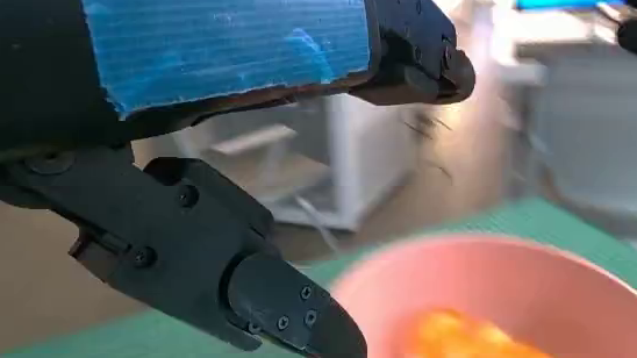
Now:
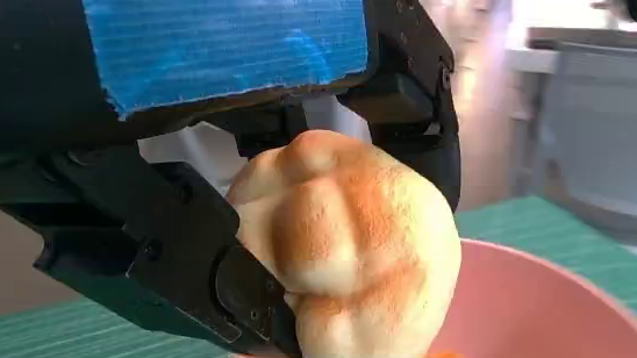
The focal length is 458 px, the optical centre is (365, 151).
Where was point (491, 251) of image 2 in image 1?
[515, 245]
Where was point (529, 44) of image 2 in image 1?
[515, 55]
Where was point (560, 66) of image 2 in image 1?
[547, 77]
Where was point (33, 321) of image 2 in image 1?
[101, 337]
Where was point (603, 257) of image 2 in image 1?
[607, 248]
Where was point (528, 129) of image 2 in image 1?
[519, 138]
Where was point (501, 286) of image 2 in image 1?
[527, 274]
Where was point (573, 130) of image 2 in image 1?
[564, 135]
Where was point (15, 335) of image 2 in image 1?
[89, 350]
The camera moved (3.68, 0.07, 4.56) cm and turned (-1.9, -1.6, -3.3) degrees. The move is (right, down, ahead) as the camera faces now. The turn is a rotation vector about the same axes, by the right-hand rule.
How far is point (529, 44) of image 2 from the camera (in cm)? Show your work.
Same point in image 1: (515, 55)
Lens distortion: small
Corrected for the turn = (515, 55) rotated by (1.9, 1.6, 3.3) degrees = (536, 47)
Shift in x = 536 - 529 = 7 px, too small to triangulate
Depth: about 102.9 cm
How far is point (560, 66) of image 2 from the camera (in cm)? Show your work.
Same point in image 1: (547, 77)
Lens distortion: small
Corrected for the turn = (547, 77) rotated by (1.9, 1.6, 3.3) degrees = (568, 72)
Shift in x = 568 - 560 = 8 px, too small to triangulate
Depth: about 88.5 cm
